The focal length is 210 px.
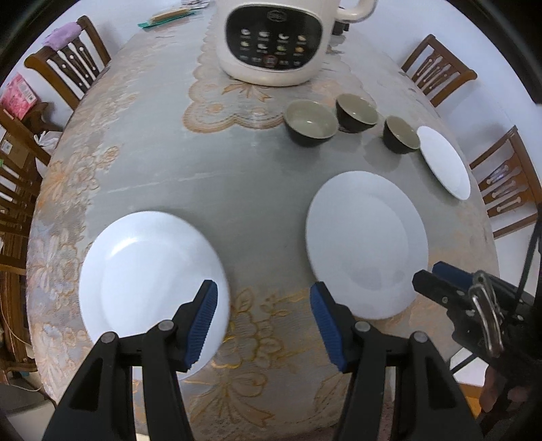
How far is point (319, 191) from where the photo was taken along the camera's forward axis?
0.181 metres

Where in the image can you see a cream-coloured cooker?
(274, 41)

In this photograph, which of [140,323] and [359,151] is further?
[359,151]

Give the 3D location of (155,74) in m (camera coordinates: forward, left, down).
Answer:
(0.249, 0.186, -0.273)

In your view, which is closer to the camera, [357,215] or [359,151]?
[357,215]

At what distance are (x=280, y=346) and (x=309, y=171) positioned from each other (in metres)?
0.171

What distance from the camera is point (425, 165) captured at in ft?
0.777

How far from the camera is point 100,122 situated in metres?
0.211

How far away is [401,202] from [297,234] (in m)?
0.130

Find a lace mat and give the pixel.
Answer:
(234,102)

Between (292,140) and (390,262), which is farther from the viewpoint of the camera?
(292,140)

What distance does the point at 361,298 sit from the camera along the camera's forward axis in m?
0.160

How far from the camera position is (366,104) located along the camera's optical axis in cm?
21.6

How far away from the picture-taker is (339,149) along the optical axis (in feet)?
0.723

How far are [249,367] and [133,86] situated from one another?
0.427 meters

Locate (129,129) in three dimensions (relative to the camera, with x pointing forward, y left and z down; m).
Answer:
(0.207, 0.174, -0.133)

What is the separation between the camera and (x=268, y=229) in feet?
0.603

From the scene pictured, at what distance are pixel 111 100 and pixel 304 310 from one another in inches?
16.28

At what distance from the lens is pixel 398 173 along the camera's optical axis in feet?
0.728
